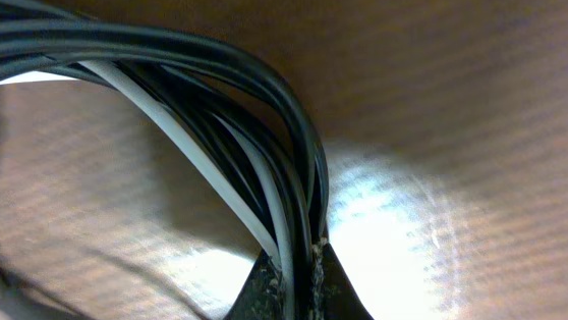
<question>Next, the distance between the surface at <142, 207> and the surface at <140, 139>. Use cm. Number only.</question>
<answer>2.0</answer>
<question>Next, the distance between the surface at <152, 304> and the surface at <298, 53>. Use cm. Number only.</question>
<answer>8.9</answer>
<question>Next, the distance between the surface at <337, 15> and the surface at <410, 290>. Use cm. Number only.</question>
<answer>8.2</answer>
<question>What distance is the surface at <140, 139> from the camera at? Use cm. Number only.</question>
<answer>8.4</answer>
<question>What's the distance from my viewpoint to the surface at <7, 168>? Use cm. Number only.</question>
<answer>8.8</answer>
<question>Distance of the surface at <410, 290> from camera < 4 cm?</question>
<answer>no</answer>
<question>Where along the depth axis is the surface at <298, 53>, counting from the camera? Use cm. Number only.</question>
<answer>7.5</answer>
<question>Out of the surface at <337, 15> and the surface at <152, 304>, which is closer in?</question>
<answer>surface at <337, 15></answer>
